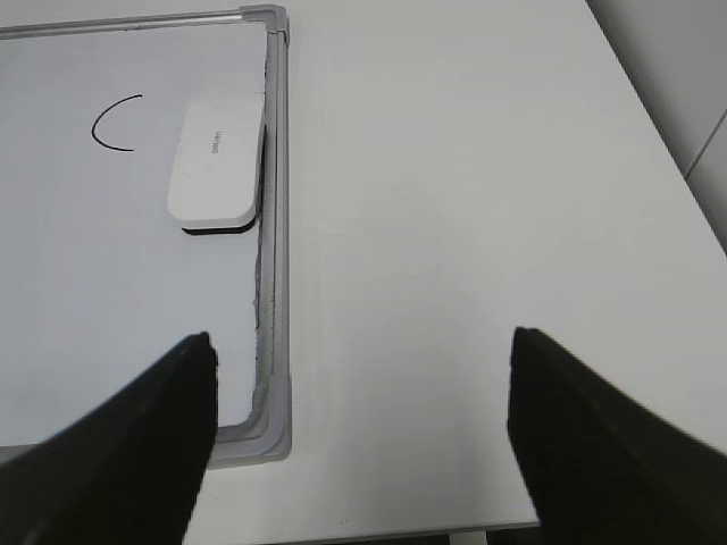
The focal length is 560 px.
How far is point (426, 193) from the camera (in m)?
0.411
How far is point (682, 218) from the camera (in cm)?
38.8
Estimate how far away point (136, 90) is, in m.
0.492
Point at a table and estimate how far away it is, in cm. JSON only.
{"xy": [453, 227], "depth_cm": 39.0}
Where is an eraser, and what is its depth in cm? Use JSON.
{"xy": [216, 162], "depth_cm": 40.4}
